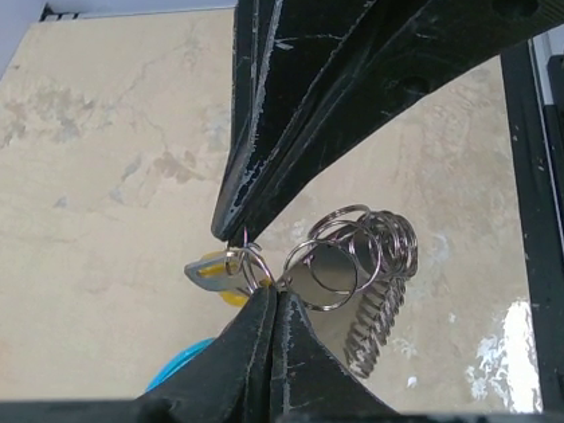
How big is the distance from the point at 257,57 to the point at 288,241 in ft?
1.345

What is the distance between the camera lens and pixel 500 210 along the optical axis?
52.5 centimetres

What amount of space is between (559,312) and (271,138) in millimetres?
428

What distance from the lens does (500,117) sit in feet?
1.918

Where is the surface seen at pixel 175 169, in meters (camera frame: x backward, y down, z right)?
(-0.634, -0.050, -0.127)

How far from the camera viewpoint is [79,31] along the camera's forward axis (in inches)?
32.05

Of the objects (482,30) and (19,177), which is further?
(19,177)

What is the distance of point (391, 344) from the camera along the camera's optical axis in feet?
1.560

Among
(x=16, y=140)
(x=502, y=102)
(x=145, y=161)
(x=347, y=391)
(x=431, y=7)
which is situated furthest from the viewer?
(x=16, y=140)

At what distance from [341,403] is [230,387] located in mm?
18

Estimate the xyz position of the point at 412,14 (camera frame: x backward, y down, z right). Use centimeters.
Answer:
(-10.3, -3.9, 2.6)

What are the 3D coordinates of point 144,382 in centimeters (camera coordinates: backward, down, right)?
(-50.4, 16.3, -13.1)

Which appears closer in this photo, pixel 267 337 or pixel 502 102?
pixel 267 337

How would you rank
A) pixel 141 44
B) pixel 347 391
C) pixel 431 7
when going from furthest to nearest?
pixel 141 44, pixel 431 7, pixel 347 391

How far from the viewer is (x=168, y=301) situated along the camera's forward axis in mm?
544

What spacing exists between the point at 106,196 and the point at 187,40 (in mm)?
268

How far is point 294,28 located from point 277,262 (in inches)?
17.29

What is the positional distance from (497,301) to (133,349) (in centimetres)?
35.5

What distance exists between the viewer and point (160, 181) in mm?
628

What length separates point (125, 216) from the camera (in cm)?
61.0

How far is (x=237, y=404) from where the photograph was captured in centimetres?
7.2

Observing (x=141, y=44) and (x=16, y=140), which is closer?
(x=16, y=140)

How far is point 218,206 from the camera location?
0.163 metres
